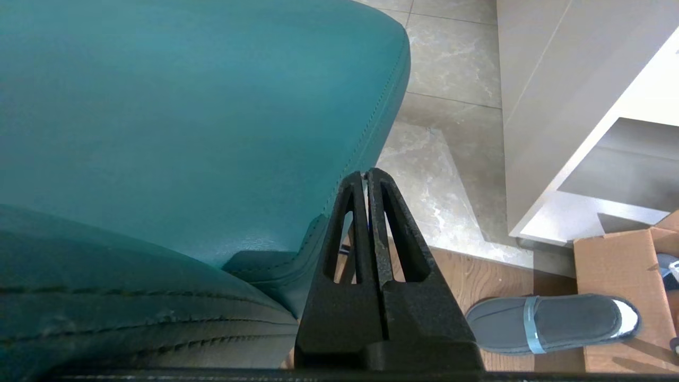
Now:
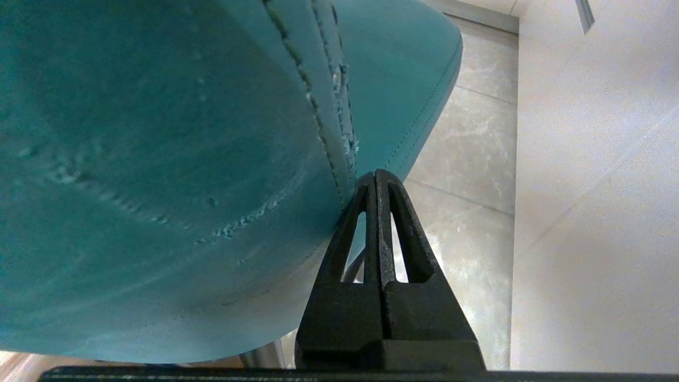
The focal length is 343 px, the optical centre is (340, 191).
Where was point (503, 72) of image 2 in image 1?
[482, 0]
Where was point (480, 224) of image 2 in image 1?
[476, 119]
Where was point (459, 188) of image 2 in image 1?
[455, 95]
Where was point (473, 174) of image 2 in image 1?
[466, 83]
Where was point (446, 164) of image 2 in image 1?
[442, 78]
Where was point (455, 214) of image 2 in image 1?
[455, 114]
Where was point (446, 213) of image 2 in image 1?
[447, 114]
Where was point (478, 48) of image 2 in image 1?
out of view
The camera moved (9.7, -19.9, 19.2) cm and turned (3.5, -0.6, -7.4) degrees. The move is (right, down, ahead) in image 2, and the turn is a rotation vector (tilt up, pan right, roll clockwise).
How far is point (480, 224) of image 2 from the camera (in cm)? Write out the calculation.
Same point in image 1: (476, 119)
Lens distortion: small
With the camera's turn undone = (476, 119) rotated by (-3.5, 0.6, 7.4) degrees = (486, 158)
Shift in y = 158 - 224 = -66 px
Pixels from centre = 158 - 191 = -33 px
Depth = (focal length * move down - pixels from centre * move ahead) / shift = (343 * (-19.9) - (-33) * 19.2) / (-66) = (-6825.7 - (-633.6)) / (-66) = -6192.1 / (-66) = 93.8 cm
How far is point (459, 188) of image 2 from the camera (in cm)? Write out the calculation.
Same point in image 1: (455, 95)
Lens distortion: small
With the camera's turn undone = (455, 95) rotated by (-3.5, 0.6, 7.4) degrees = (467, 132)
Shift in y = 132 - 188 = -56 px
Pixels from centre = 132 - 191 = -59 px
Depth = (focal length * move down - pixels from centre * move ahead) / shift = (343 * (-19.9) - (-59) * 19.2) / (-56) = (-6825.7 - (-1132.8)) / (-56) = -5692.9 / (-56) = 101.7 cm
